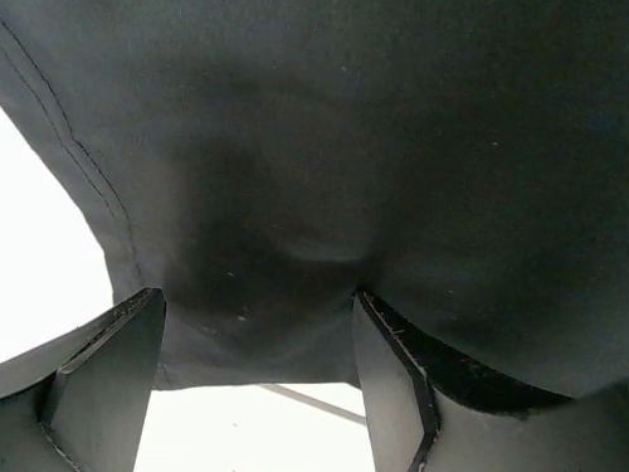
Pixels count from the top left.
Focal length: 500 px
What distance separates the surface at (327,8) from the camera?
Approx. 9.3 centimeters.
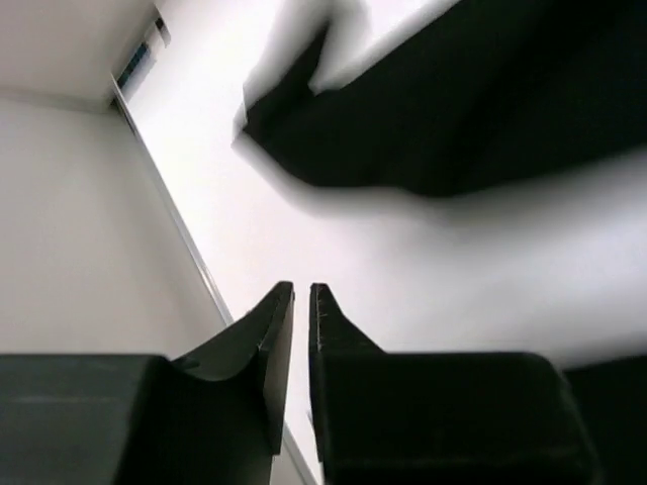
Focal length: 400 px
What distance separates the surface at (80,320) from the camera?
Approx. 39.8 centimeters.
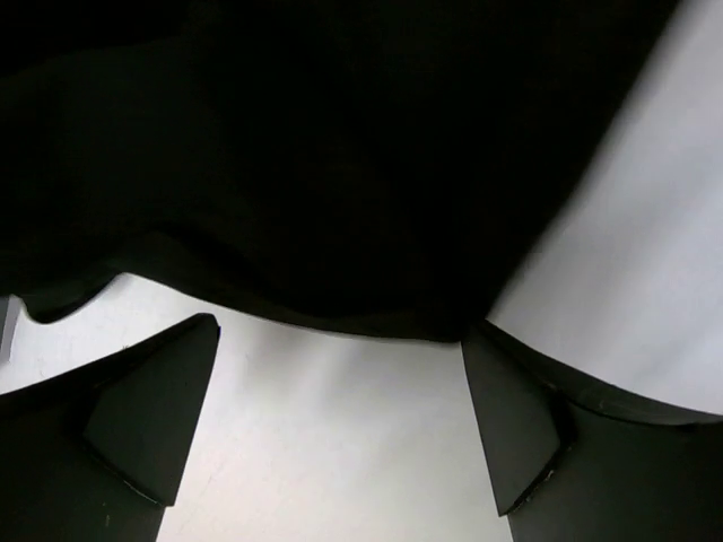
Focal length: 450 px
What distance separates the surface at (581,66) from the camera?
Approx. 12.0 centimeters.
